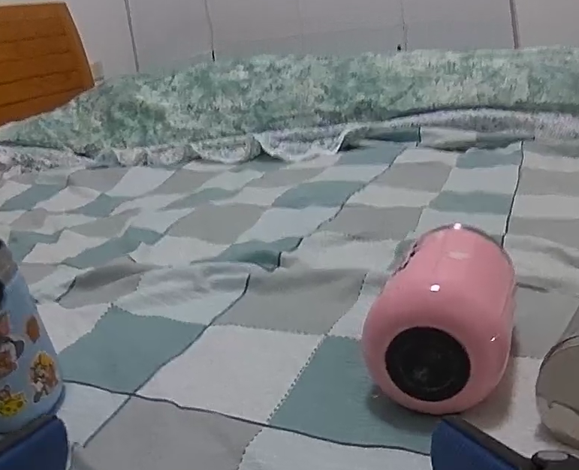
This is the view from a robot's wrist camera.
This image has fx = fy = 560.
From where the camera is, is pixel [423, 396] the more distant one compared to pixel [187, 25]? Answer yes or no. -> No
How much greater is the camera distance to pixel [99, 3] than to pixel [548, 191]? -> ~1.68 m
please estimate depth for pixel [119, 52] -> ~2.49 m
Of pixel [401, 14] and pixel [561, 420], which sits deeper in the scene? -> Pixel [401, 14]
